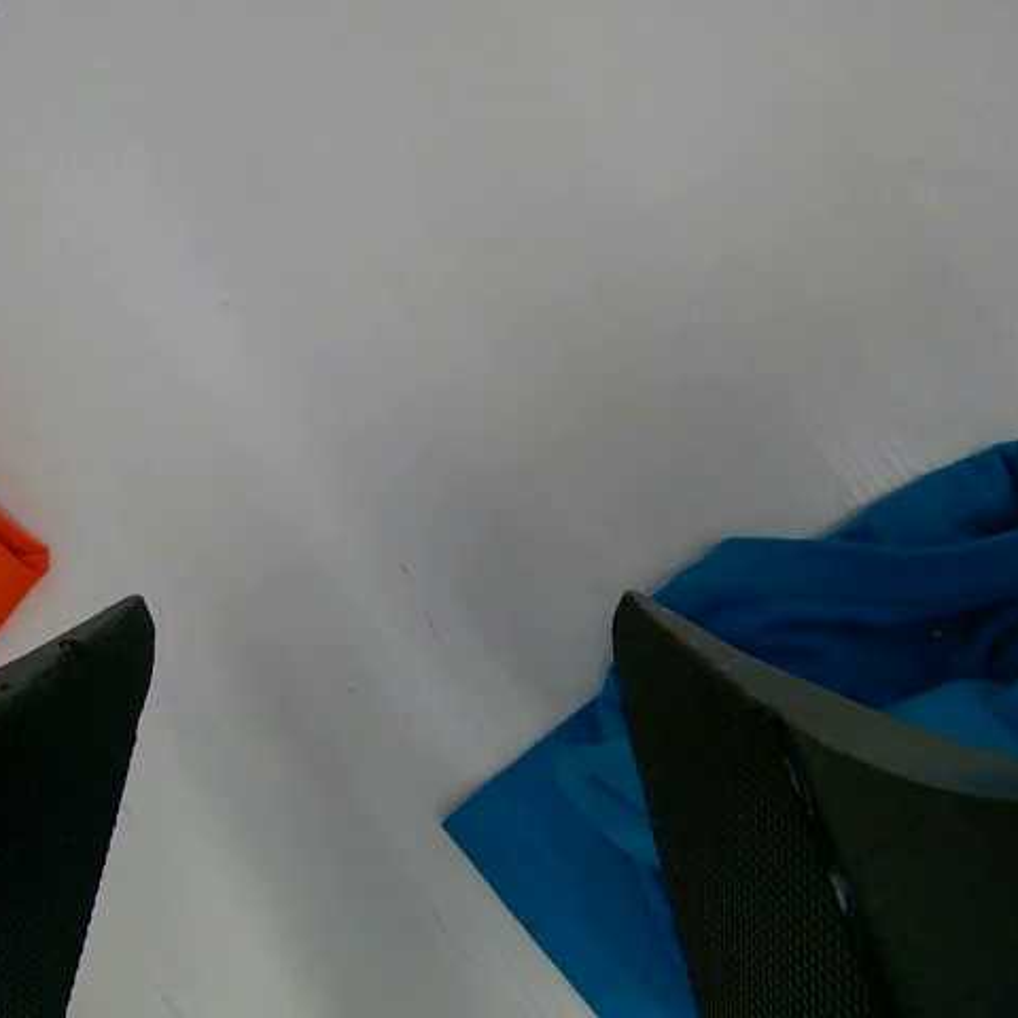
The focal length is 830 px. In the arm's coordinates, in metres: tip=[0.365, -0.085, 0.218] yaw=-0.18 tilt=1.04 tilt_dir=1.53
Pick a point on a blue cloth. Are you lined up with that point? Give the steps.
Blue cloth: pixel (921, 613)
Spot straight below the gripper: (494, 626)
Error right in the image ≈ 0.161 m
Error up in the image ≈ 0.003 m
Image right, in the arm's axes = (cos(yaw), sin(yaw)) = (cos(-0.18), sin(-0.18)) = (0.984, -0.179)
Image up, in the arm's axes = (-sin(yaw), cos(yaw)) = (0.179, 0.984)
Move = error right × image right + error up × image up = 0.161 × (0.984, -0.179) + 0.003 × (0.179, 0.984) = (0.159, -0.026) m
Goal = tip + move = (0.365, -0.085) + (0.159, -0.026) = (0.524, -0.111) m
Distance to move = √(0.159² + (-0.026)²) = 0.161 m
Lined up (within 0.02 m)? 0.161 ≥ 0.02, so no
